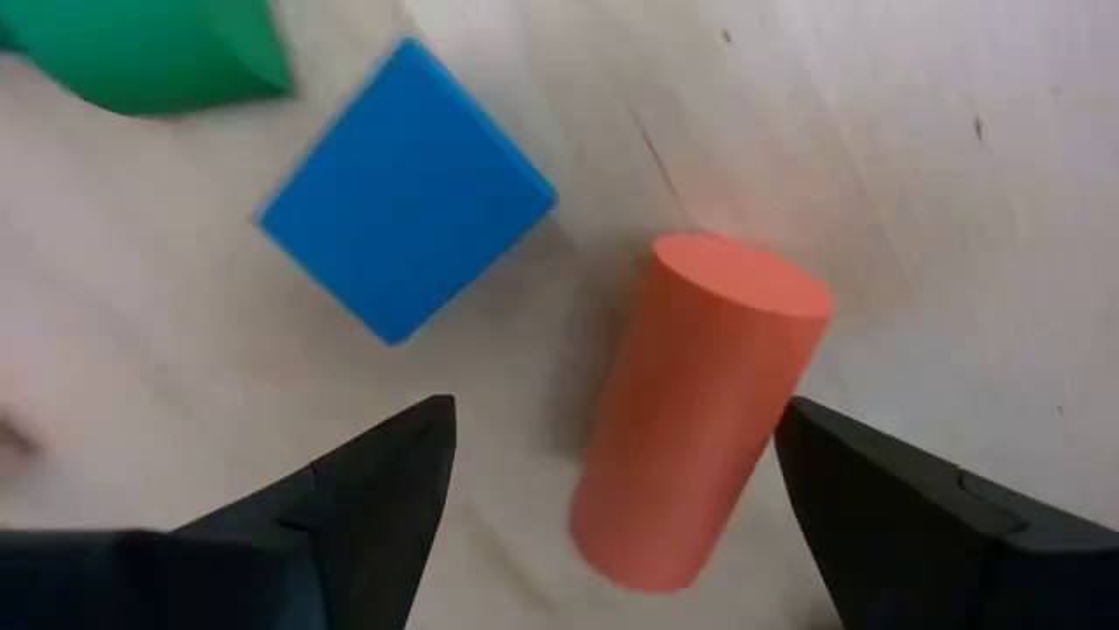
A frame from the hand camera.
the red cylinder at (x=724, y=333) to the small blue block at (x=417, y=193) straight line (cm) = 4.6
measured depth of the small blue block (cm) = 7.8
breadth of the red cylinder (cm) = 2.6
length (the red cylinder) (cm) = 5.9
